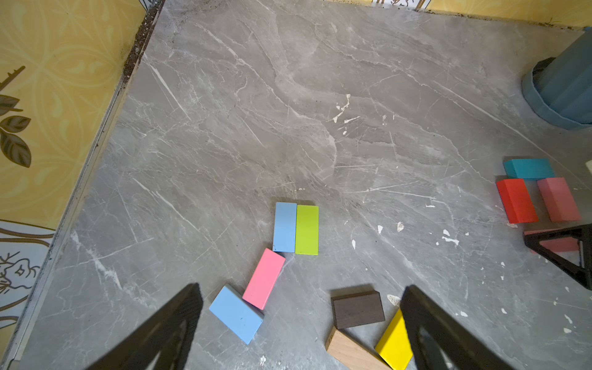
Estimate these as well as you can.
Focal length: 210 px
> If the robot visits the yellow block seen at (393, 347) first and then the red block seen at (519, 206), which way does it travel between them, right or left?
right
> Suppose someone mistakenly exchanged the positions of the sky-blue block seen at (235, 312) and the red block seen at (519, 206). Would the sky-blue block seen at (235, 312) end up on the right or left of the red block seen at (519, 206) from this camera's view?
right
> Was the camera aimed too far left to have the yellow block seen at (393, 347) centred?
yes
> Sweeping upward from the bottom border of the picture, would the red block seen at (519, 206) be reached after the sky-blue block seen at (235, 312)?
yes
